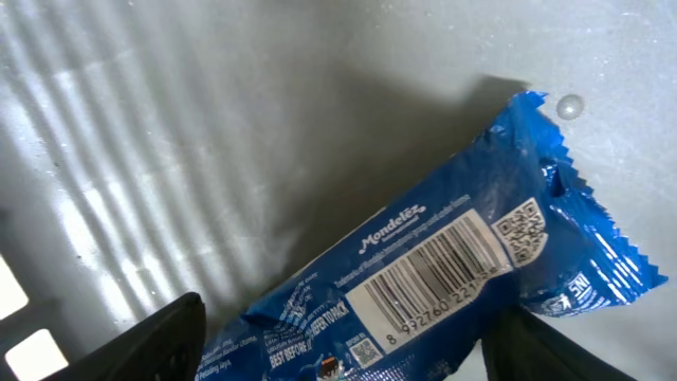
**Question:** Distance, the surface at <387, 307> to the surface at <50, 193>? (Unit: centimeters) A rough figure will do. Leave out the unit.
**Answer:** 13

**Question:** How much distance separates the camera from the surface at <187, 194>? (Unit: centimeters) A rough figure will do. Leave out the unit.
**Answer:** 12

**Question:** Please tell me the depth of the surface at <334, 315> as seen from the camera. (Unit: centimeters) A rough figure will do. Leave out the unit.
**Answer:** 9

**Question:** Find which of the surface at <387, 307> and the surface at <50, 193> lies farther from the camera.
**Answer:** surface at <50, 193>

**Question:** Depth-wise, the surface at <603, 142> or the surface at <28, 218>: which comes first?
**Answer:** surface at <603, 142>

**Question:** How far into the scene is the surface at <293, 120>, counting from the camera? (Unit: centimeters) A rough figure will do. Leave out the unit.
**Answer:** 11

